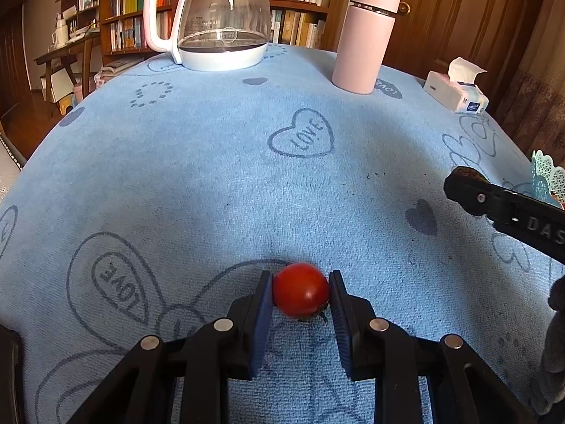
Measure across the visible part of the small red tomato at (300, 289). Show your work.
Physical size: about 2.8 cm
Endpoints: (299, 262), (302, 320)
Size in pixels = sqrt((302 - 299)^2 + (320 - 262)^2) = 58 px
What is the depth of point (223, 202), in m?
0.154
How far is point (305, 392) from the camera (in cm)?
9.1
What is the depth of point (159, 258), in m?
0.121
